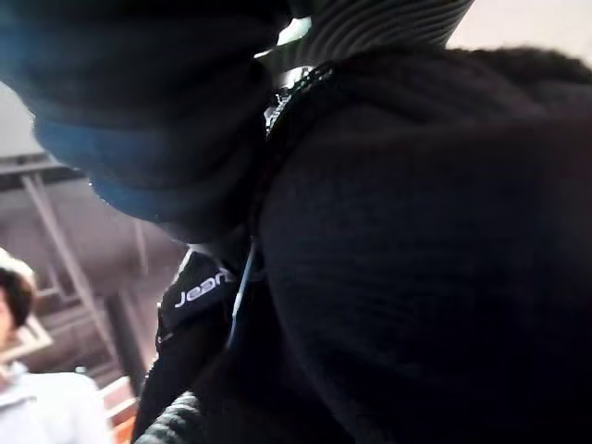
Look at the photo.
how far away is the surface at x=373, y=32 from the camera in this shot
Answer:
8.7 centimeters.
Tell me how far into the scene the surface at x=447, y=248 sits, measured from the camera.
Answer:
5.6 centimeters.
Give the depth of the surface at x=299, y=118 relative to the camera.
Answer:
7.4 centimeters.
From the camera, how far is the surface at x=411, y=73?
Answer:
6.5 centimeters.
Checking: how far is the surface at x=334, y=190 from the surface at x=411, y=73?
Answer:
3.1 centimeters.
